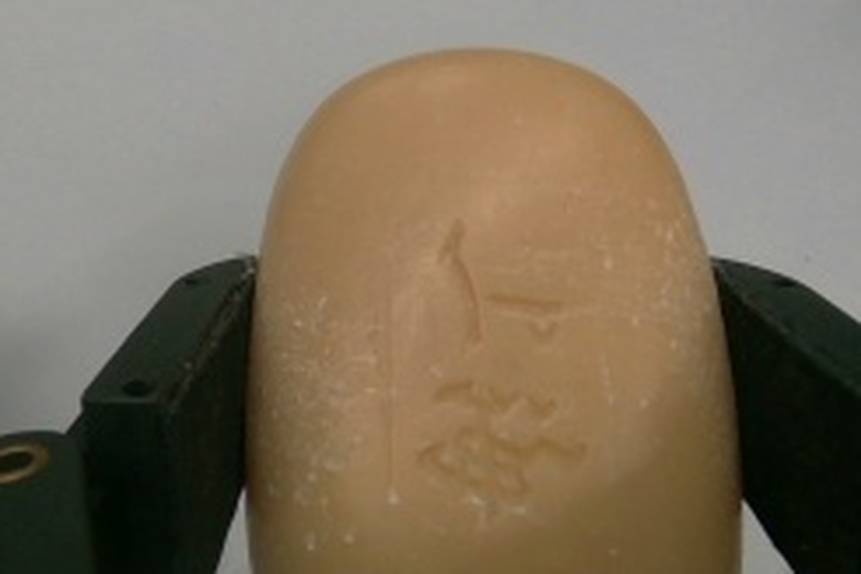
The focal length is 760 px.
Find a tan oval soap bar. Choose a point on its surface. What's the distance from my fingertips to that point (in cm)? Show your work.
Where the fingertips would meet: at (464, 320), depth ≈ 11.4 cm
Tan oval soap bar: at (495, 453), depth ≈ 7.1 cm
Ahead = object depth − fingertip depth = 7.1 − 11.4 = -4.3 cm
Right of the fingertips ≈ -0.1 cm
Down from the fingertips ≈ 1.0 cm
Total distance = √(ahead² + right² + down²) = √((-4.3)² + (-0.1)² + 1.0²) = 4.4 cm
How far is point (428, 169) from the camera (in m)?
0.082
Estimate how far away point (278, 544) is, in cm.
7.5
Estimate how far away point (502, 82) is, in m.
0.088
